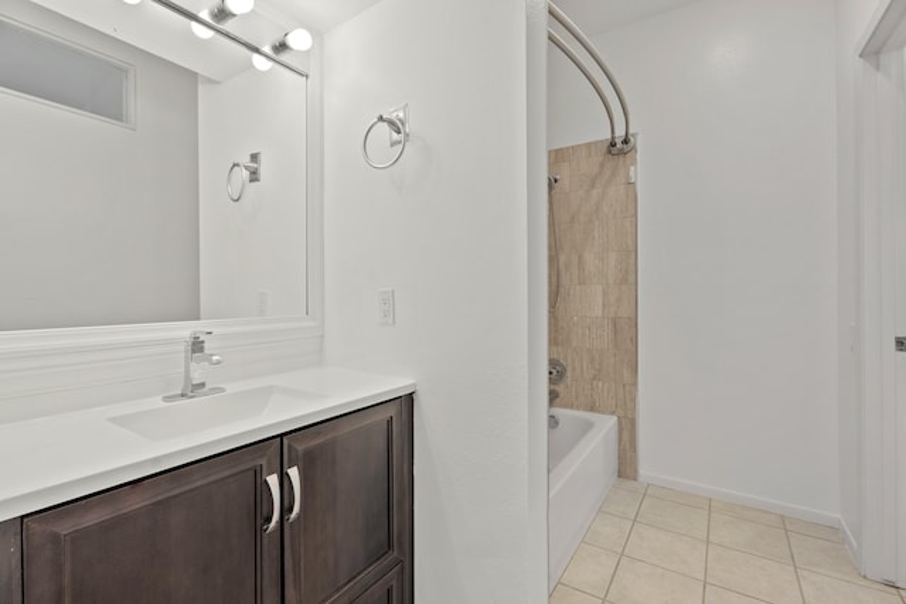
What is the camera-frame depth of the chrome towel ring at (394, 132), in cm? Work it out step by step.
Opposite edges: (385, 113), (385, 169)
Real size across the line of sight: about 18.9 cm
Apparent size = 169 - 113 = 56 px
Focal length: about 430 px
Depth = focal length * real size / apparent size = 430 * 18.9 / 56 = 145.1 cm
